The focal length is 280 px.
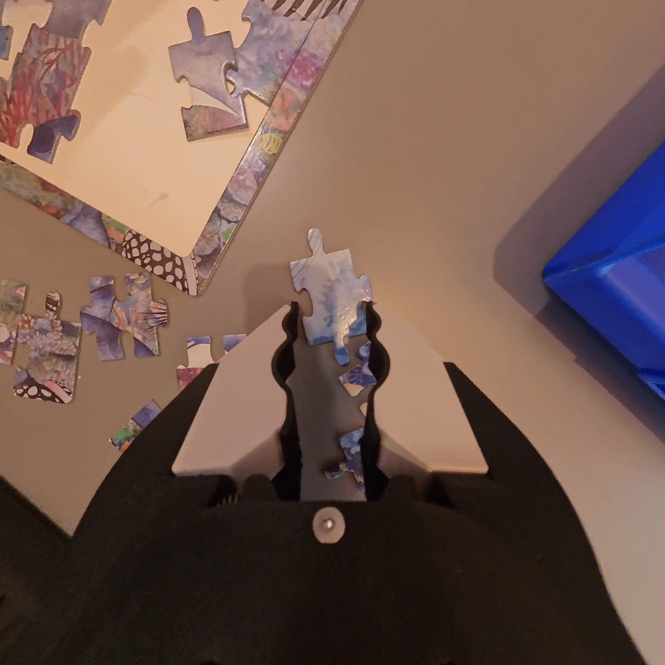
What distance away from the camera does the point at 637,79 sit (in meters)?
0.15

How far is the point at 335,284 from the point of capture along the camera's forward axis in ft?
0.51

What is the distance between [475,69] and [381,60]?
0.05m

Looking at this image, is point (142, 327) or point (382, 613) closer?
point (382, 613)

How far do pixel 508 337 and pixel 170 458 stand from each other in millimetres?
164

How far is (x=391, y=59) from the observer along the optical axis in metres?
0.15

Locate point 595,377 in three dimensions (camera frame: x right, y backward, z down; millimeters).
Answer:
(146, -155, 25)

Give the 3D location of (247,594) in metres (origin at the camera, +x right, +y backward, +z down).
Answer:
(-0.013, -0.042, 0.039)

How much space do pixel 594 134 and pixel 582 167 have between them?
1.8 centimetres

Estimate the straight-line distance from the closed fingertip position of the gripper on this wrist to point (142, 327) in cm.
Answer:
10.8

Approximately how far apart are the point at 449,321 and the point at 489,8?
16.4cm

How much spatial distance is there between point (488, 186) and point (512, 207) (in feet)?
0.06

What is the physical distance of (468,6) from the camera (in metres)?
0.14

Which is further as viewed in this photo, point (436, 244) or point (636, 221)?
point (436, 244)

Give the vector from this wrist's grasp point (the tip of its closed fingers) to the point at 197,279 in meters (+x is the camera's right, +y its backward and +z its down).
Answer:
(-0.075, -0.002, -0.015)

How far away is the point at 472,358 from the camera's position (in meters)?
0.15

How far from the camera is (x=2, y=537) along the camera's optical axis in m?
0.15

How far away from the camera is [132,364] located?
158 mm

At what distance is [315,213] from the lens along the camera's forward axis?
0.15m

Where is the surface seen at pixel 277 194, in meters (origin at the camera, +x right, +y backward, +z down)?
(-0.030, -0.152, -0.075)

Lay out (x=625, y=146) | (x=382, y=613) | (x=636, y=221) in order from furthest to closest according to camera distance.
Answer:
(x=625, y=146) > (x=636, y=221) > (x=382, y=613)

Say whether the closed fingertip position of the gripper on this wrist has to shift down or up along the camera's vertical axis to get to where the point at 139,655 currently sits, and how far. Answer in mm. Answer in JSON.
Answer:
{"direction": "down", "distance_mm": 57}

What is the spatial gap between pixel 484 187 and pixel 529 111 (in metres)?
0.04

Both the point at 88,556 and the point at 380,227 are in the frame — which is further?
the point at 380,227

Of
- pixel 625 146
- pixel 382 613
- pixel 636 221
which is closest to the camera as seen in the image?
pixel 382 613

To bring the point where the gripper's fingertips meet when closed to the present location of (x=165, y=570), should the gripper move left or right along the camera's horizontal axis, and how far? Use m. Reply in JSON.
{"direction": "left", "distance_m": 0.027}

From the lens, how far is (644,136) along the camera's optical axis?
5.82 inches
